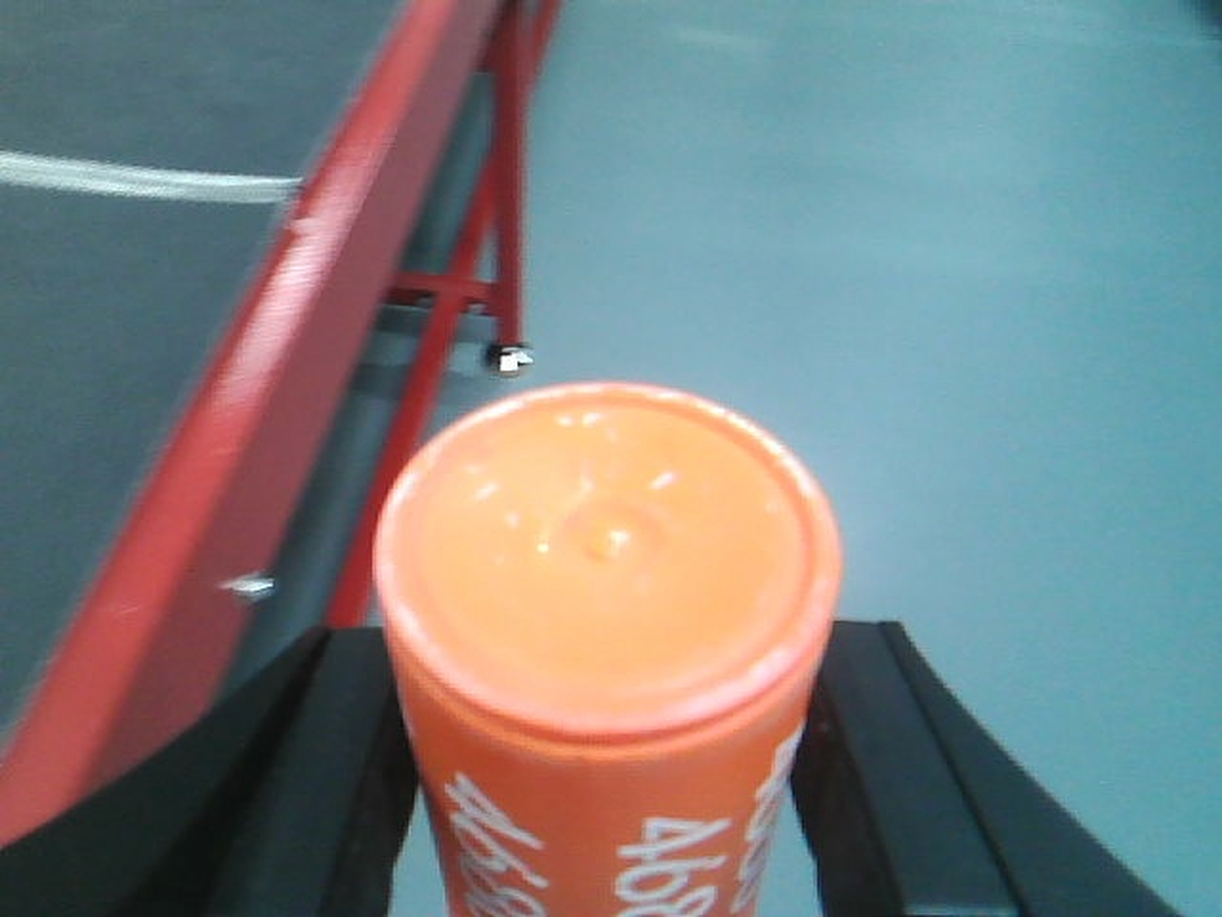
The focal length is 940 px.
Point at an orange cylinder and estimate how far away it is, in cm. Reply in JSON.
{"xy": [608, 537], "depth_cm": 10.3}
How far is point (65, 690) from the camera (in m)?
0.37
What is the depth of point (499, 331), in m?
1.46
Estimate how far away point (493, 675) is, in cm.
9.0
